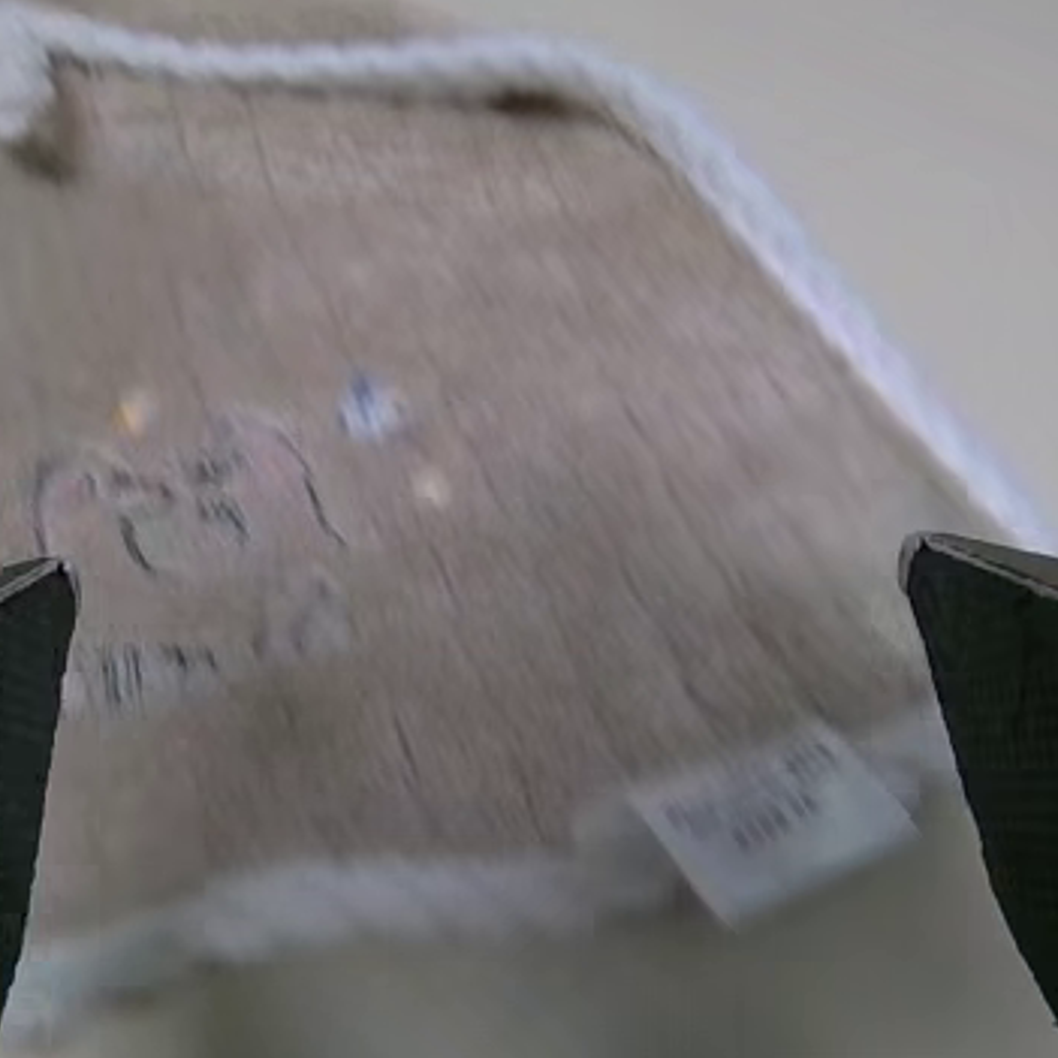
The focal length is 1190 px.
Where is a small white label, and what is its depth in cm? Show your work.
Location: (782, 821)
Edge pixels: (747, 758), (807, 890)
Apparent size = sqrt((807 - 747)^2 + (890 - 758)^2) = 145 px
True size ≈ 1.7 cm
Depth = focal length * true size / apparent size = 1190 * 1.7 / 145 = 14.0 cm
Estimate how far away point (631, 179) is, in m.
0.225
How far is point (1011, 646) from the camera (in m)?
0.087
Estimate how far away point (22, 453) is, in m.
0.170
